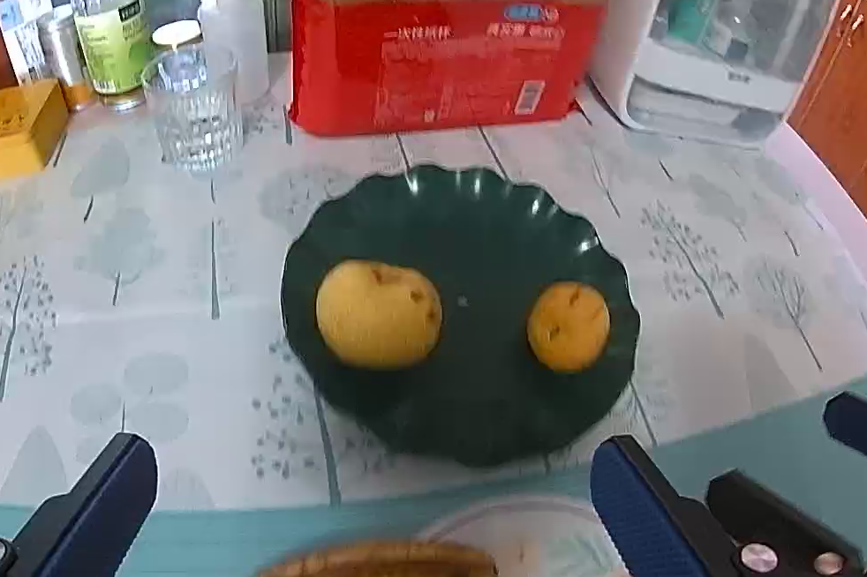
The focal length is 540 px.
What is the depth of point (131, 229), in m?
0.405
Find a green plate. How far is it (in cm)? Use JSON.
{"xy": [459, 424], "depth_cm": 30.6}
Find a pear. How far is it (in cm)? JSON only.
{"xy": [377, 314], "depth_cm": 29.5}
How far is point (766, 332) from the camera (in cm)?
36.6
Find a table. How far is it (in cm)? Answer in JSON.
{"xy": [159, 257], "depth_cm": 38.9}
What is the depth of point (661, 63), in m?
0.438
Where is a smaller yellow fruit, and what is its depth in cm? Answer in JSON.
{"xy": [569, 327], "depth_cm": 30.7}
